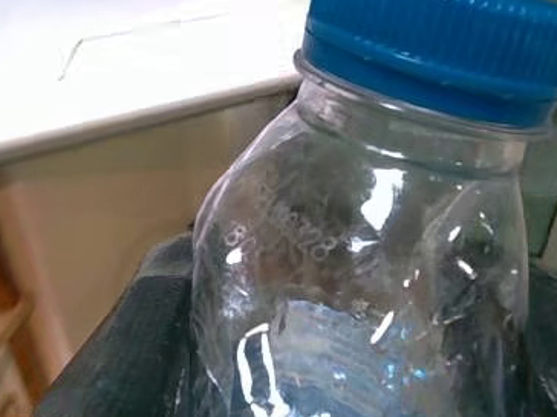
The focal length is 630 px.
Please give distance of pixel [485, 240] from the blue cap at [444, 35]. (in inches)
approx 0.9 in
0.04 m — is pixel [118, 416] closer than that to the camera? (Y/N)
N
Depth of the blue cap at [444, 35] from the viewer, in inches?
Estimated at 2.4 in.
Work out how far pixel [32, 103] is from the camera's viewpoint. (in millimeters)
Roughly 421 mm from the viewpoint.
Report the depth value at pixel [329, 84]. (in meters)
About 0.070 m.
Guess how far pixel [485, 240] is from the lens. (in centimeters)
About 7.0 cm.
